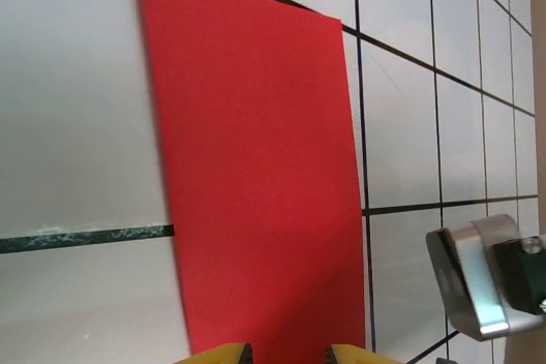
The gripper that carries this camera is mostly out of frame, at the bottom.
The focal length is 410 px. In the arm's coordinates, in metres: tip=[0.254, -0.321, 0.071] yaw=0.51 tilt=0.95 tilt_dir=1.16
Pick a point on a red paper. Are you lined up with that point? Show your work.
Red paper: at (249, 81)
Where the gripper would land if lowered straight down: (149, 323)
Gap right in the image ≈ 0.041 m
Gap up in the image ≈ 0.093 m
Image right, in the arm's axes = (cos(yaw), sin(yaw)) = (cos(0.51), sin(0.51)) = (0.873, 0.488)
Image up, in the arm's axes = (-sin(yaw), cos(yaw)) = (-0.488, 0.873)
Move = gap right × image right + gap up × image up = 0.041 × (0.873, 0.488) + 0.093 × (-0.488, 0.873) = (-0.010, 0.101) m
New position = tip + move = (0.254, -0.321) + (-0.010, 0.101) = (0.244, -0.220) m
Distance to move = √((-0.010)² + 0.101²) = 0.101 m
Lined up (within 0.02 m)? 0.101 ≥ 0.02, so no
